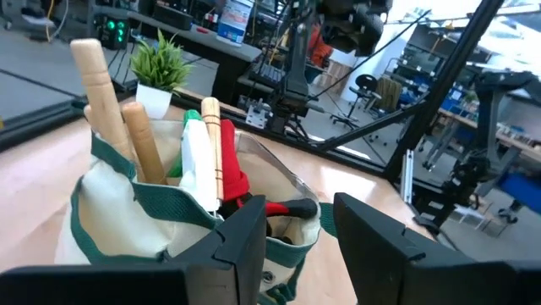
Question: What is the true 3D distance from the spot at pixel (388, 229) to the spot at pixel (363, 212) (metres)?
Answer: Straight line: 0.012 m.

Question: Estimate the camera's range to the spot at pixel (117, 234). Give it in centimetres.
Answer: Its depth is about 16.9 cm.

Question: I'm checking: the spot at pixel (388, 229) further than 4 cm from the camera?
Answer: yes

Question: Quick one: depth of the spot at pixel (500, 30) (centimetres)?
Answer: The camera is 394.5 cm from the spot at pixel (500, 30).

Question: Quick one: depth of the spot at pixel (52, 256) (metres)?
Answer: About 0.248 m.

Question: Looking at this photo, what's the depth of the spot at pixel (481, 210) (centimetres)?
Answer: About 321.2 cm.

